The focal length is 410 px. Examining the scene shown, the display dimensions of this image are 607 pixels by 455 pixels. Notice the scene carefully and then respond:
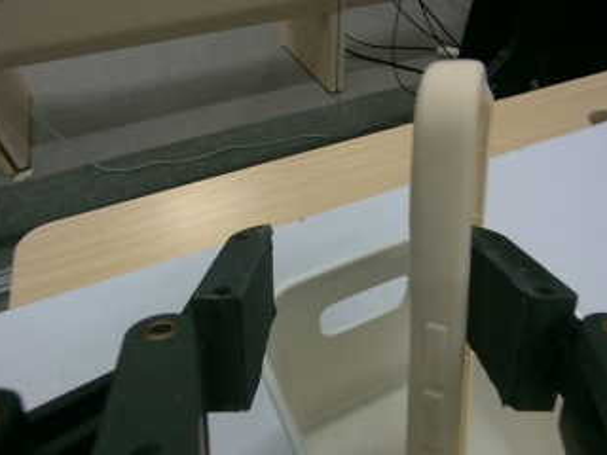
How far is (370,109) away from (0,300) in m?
1.322

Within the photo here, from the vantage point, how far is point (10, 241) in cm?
120.9

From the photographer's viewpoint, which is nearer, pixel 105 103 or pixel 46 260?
pixel 46 260

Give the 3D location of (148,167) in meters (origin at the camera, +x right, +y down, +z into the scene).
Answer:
(-0.514, -0.200, 1.410)

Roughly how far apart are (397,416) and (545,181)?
22.3 cm

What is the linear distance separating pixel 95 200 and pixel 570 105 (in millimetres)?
1284

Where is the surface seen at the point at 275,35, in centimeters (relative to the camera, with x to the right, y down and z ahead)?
(-13.7, -98.3, 210.7)

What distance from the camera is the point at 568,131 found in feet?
1.272

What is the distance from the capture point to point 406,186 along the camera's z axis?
312 mm

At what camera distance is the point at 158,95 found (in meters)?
1.734

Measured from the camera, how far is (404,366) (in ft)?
0.664

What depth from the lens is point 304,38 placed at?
1.736 m

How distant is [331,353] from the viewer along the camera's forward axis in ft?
0.562

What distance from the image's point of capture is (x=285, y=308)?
0.142 m

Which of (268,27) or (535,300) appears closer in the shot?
(535,300)

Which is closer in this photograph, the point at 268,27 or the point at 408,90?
the point at 408,90

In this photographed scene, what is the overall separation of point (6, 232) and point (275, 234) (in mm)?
1273
